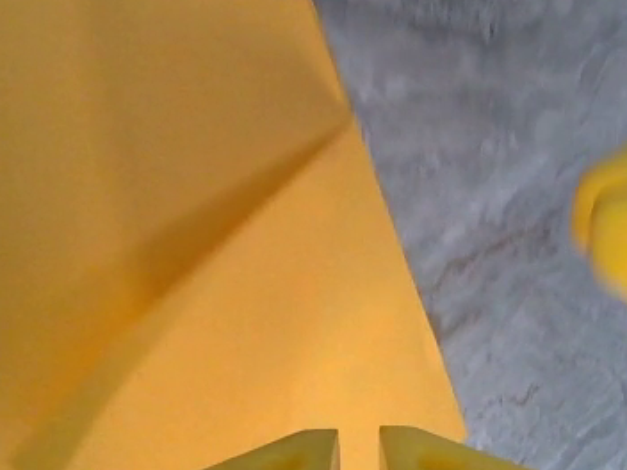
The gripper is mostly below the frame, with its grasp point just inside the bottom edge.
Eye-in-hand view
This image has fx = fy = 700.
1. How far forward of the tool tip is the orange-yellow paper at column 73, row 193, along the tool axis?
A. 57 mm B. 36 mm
B. 36 mm
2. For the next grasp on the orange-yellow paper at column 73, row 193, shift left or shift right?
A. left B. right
A. left
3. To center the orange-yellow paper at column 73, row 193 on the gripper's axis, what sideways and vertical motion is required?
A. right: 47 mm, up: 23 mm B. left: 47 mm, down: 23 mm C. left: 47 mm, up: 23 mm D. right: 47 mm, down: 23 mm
C. left: 47 mm, up: 23 mm
